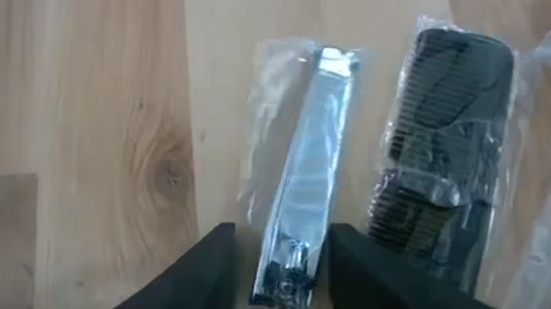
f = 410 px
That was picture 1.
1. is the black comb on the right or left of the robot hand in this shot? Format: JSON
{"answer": "right"}
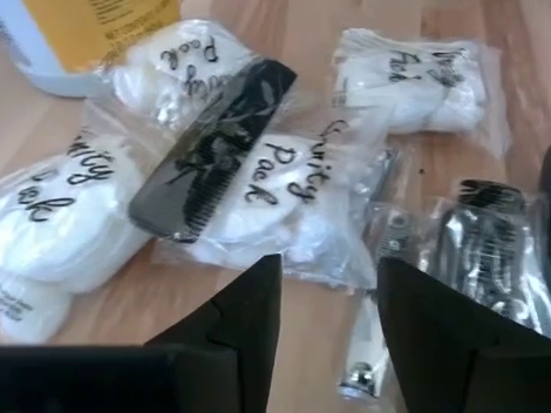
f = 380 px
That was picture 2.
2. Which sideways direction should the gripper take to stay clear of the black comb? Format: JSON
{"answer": "right"}
